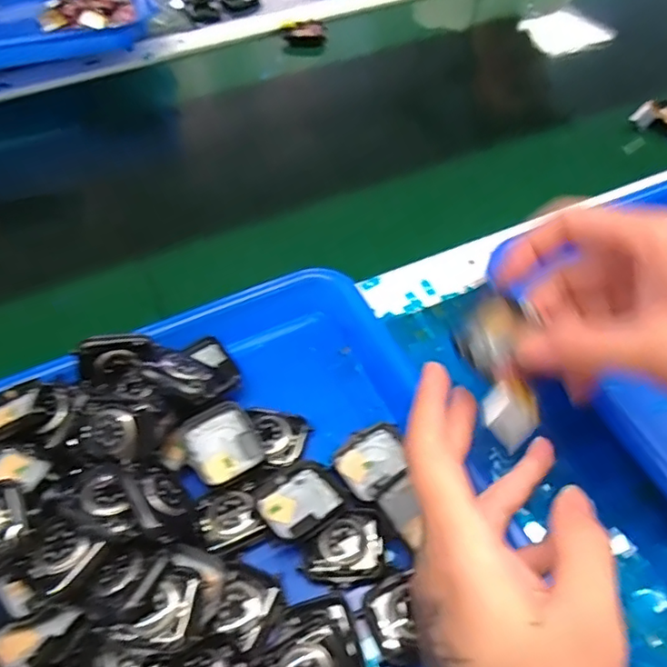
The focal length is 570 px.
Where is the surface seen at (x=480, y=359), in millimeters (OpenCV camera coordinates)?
(68, 12, 265)

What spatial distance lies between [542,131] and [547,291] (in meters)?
1.19

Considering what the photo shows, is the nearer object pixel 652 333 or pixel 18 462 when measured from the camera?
pixel 652 333

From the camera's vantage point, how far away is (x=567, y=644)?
0.591 ft

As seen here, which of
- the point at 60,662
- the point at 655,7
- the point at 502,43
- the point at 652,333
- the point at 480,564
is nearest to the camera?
the point at 480,564

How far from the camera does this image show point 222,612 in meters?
0.27

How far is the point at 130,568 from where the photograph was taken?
26.3cm

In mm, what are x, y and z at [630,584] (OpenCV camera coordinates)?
(151, 128, 290)

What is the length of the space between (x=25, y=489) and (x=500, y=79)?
1314mm

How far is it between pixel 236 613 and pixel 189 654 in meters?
0.03

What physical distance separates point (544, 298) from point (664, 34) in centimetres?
193.6

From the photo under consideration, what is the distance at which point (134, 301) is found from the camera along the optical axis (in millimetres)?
1168

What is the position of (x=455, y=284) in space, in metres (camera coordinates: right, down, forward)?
(0.087, -0.035, 0.407)

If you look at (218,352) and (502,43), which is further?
(502,43)

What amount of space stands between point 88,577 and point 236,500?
78mm

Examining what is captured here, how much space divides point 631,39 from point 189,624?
225.6 cm

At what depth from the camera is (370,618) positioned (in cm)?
27.5

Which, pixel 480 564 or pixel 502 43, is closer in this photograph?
pixel 480 564

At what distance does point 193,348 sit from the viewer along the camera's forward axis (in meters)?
0.35

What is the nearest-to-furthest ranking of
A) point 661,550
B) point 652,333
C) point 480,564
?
point 480,564, point 652,333, point 661,550

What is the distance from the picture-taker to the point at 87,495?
0.28 metres

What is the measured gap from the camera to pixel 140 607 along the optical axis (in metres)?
0.25

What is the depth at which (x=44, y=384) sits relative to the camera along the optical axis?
31.9cm
